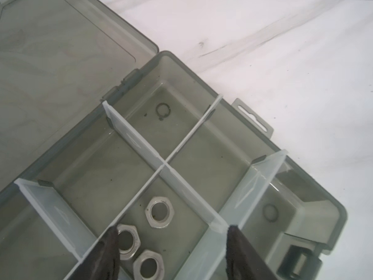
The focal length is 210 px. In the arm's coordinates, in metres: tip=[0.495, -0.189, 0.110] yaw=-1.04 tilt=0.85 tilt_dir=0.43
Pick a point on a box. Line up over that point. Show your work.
Box: pixel (324, 213)
Going straight down, the gripper lands at: (159, 226)
Error right in the picture ≈ 0.134 m
Error up in the picture ≈ 0.009 m
Picture right, in the arm's axes = (cos(yaw), sin(yaw)) = (cos(-1.04), sin(-1.04)) = (0.506, -0.862)
Picture up, in the arm's axes = (-sin(yaw), cos(yaw)) = (0.862, 0.506)
Move = error right × picture right + error up × picture up = 0.134 × (0.506, -0.862) + 0.009 × (0.862, 0.506) = (0.076, -0.111) m
Goal = tip + move = (0.495, -0.189) + (0.076, -0.111) = (0.571, -0.300) m
Distance to move = √(0.076² + (-0.111)²) = 0.135 m
Already lined up (within 0.02 m)? 0.135 ≥ 0.02, so no
